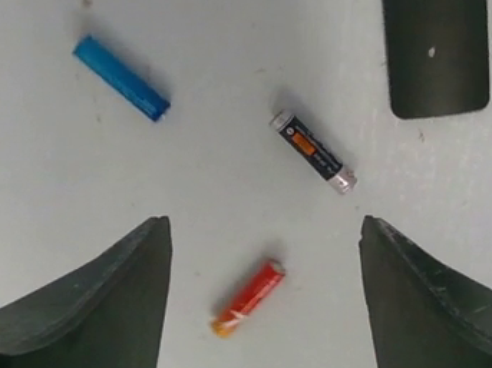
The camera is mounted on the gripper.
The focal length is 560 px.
Operator: Would the purple-blue battery at 92,53 require a move to the left to line up with the stationary gripper?
Robot: No.
Operator: Vertically in the frame, which direction is the thin dark battery at 293,131 from the purple-blue battery at 92,53: down or up?
Robot: Down.
Operator: Which direction should the gripper move sideways to line up with the thin dark battery at 293,131?
Robot: Right.
